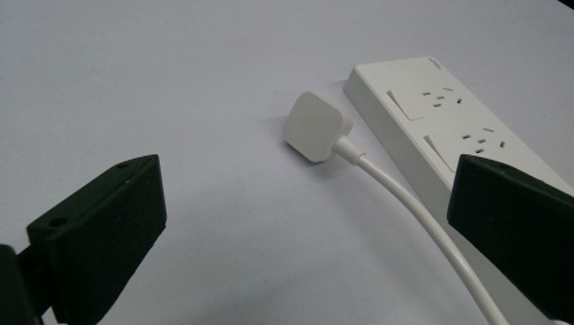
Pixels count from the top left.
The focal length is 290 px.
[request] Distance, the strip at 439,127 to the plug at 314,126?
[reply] About 0.089m
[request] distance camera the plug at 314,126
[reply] About 0.180m
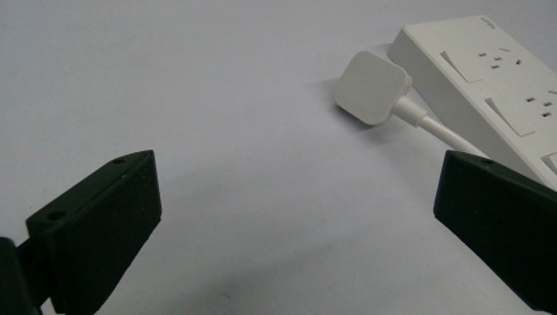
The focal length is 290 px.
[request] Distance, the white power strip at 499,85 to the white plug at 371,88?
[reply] About 0.092m
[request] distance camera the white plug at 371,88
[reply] About 0.166m
